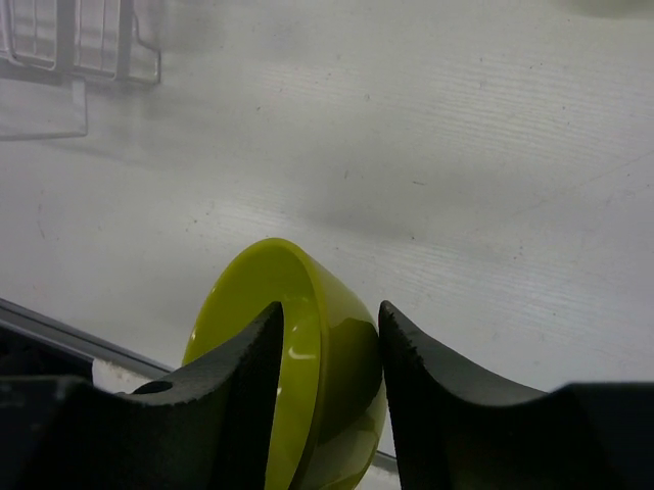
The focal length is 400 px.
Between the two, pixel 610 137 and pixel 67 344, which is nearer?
pixel 610 137

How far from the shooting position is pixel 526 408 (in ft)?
0.13

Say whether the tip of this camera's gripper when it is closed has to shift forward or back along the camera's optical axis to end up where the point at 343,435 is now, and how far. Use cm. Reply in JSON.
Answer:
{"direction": "back", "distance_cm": 2.7}

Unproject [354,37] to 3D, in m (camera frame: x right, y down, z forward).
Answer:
(0.015, -0.173, 0.323)

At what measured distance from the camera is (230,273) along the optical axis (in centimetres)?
18.5

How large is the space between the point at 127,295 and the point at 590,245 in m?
0.48

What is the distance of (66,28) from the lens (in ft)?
1.34

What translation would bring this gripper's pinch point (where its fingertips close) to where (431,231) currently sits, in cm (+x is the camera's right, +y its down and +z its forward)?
(8.3, -3.5, 19.1)

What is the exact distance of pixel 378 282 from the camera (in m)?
0.37

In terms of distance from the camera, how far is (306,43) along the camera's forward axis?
0.34 meters

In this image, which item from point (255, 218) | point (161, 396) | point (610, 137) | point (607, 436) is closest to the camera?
point (607, 436)

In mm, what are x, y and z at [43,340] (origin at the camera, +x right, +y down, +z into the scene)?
(-389, 119, 529)

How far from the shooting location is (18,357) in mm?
525

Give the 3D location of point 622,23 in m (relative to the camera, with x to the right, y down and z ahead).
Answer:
(0.192, -0.152, 0.266)

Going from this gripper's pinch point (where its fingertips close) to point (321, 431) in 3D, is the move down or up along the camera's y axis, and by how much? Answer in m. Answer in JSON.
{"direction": "down", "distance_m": 0.033}

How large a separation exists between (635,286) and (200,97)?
0.40 metres

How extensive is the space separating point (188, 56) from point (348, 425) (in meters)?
0.37

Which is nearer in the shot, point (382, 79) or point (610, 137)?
point (610, 137)

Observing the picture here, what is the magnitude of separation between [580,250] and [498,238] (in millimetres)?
61

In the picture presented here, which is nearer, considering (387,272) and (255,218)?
(387,272)

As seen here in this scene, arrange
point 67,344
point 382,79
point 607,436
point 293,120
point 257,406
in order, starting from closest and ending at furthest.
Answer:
point 607,436 < point 257,406 < point 382,79 < point 293,120 < point 67,344

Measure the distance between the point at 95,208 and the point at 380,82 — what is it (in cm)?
35.1

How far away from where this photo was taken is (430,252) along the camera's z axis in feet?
1.13

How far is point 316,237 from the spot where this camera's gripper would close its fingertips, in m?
0.23

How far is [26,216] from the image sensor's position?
500 millimetres

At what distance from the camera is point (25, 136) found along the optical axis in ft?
1.51

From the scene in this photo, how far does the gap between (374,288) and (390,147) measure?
12.6 cm
